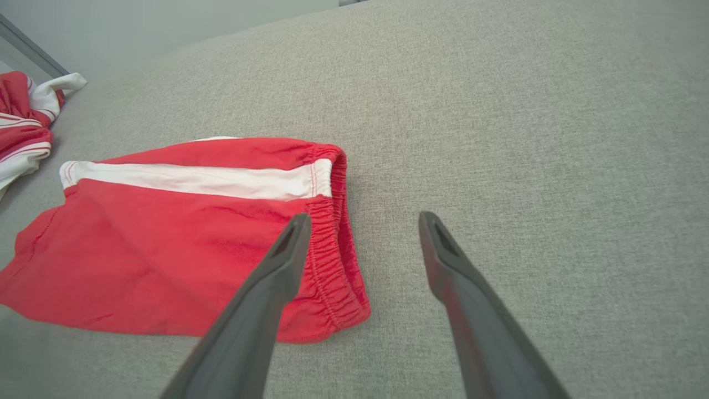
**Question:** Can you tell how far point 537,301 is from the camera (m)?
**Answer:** approximately 0.15 m

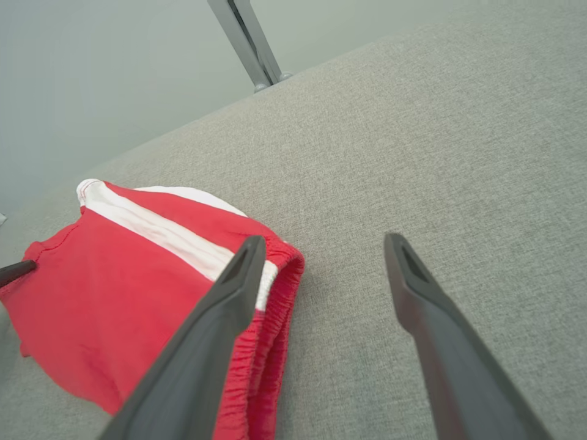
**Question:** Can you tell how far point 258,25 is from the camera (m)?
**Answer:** approximately 0.67 m

